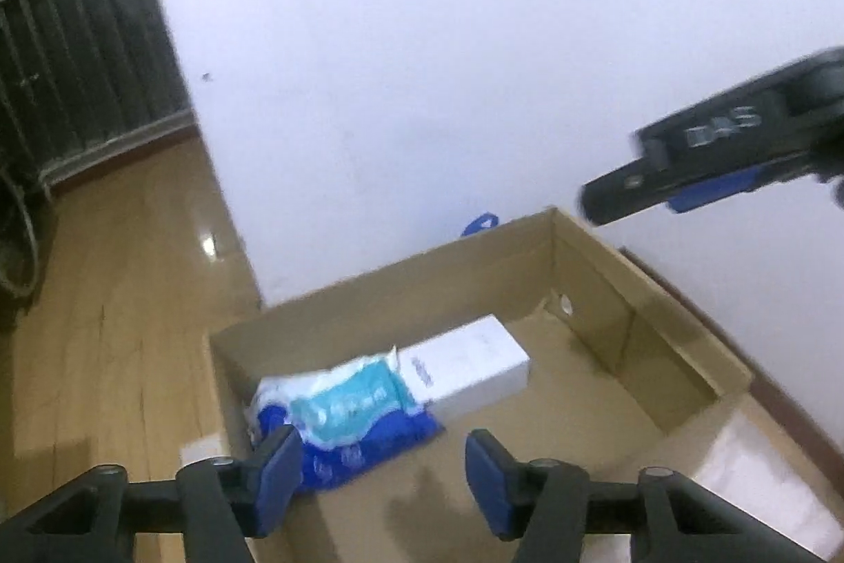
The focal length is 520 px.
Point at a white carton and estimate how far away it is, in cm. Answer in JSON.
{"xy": [465, 369], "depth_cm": 38.1}
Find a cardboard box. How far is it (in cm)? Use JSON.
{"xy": [633, 385], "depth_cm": 38.3}
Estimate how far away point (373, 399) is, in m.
0.37
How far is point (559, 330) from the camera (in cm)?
44.0
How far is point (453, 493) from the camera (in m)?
0.35
